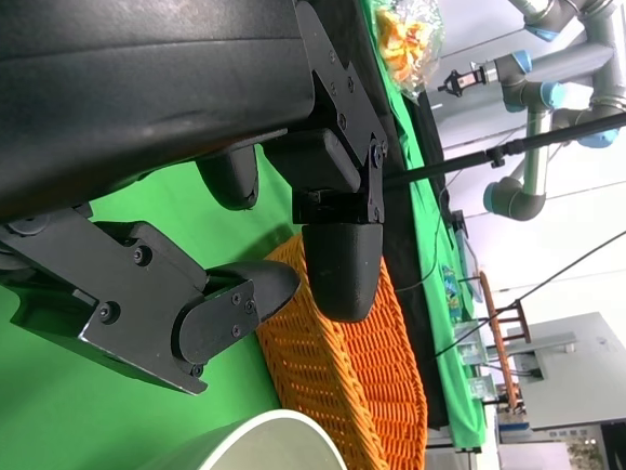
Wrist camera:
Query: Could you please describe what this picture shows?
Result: A black robotic gripper hovers over a green surface with an orange woven basket and a whitish round-rimmed container, while a robot arm, a clear plastic bag and other equipment appear in the room beyond.
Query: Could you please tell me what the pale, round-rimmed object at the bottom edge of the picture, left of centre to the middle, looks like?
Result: It looks like a whitish cup or similar container with a round rim, only partly in view.
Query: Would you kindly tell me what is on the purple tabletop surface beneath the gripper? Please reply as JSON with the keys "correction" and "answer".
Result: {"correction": "The surface beneath the gripper is green, not purple.", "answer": "A woven orange container and part of a whitish round-rimmed object are on it."}
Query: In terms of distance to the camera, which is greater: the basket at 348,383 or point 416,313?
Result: point 416,313
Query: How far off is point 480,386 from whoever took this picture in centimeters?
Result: 100
